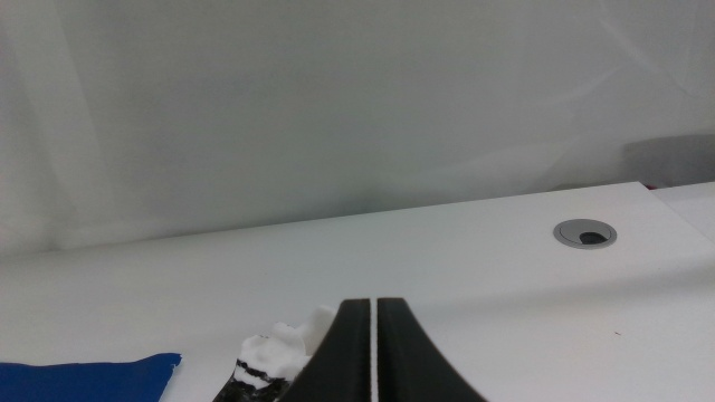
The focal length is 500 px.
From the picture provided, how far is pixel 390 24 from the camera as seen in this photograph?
20.47 inches

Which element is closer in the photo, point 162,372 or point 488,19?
point 162,372

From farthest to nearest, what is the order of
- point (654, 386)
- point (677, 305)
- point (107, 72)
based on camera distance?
point (107, 72) → point (677, 305) → point (654, 386)

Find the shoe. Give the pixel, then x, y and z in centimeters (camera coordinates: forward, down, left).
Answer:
(274, 356), at (28.8, 8.7, 4.3)

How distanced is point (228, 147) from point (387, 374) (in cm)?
50.0

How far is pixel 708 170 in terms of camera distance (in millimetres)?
640

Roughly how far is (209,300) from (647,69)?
21.31 inches

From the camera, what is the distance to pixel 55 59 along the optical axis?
20.11 inches

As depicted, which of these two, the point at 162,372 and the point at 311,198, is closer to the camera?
the point at 162,372

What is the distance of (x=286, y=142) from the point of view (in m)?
0.565

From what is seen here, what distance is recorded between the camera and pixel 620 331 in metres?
0.364

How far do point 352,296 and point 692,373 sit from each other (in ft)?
0.822

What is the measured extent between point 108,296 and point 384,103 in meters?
0.350

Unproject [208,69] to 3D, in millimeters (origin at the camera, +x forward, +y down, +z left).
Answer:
(525, -139, 147)

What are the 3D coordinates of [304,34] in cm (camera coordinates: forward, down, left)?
(51.8, -17.4, 4.7)

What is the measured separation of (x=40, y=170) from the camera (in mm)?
559

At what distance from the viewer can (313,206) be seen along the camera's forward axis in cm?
60.2

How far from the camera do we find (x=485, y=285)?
0.434 m
